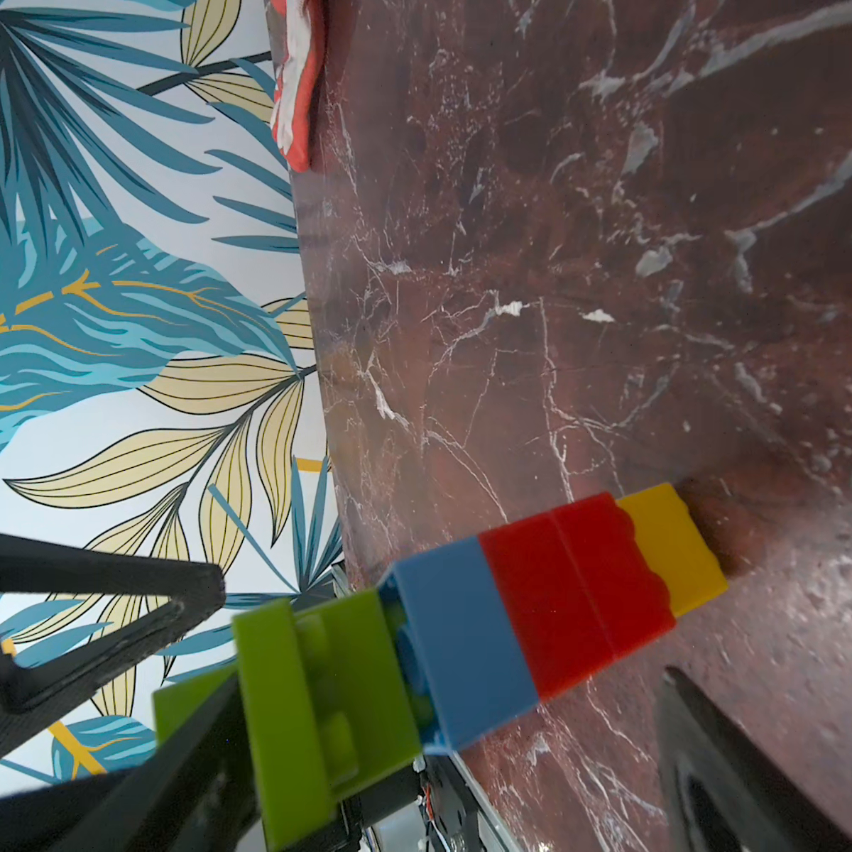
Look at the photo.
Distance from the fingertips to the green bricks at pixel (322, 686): 0.027 meters.
